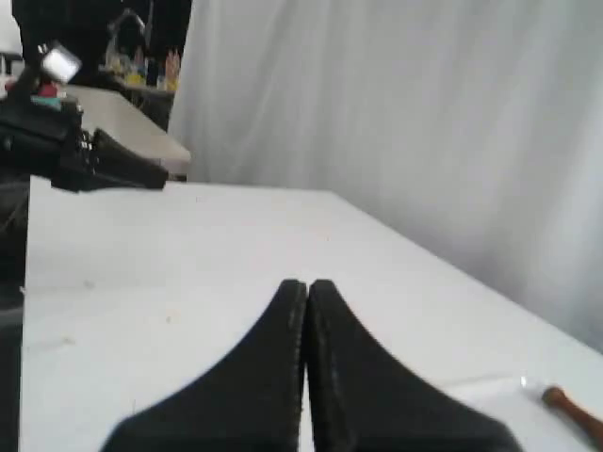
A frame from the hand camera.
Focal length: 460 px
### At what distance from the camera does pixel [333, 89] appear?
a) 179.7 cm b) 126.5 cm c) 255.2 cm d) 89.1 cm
b

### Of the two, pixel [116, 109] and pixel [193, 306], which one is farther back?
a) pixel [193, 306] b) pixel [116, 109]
b

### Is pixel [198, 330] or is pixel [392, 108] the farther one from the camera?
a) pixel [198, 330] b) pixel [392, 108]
b

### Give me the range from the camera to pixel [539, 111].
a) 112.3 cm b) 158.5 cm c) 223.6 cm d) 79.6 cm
d

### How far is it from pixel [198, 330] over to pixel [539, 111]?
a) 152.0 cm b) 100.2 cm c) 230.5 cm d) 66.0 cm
d

